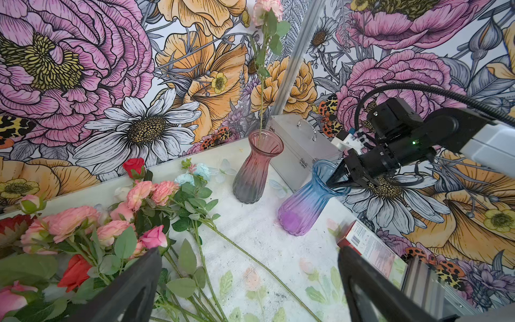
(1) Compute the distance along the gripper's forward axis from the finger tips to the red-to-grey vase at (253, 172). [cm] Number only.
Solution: 38.0
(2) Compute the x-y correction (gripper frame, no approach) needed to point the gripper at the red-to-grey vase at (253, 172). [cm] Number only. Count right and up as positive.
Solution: 0.5, -18.5
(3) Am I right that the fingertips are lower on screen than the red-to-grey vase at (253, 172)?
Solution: yes
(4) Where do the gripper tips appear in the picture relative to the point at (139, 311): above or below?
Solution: above
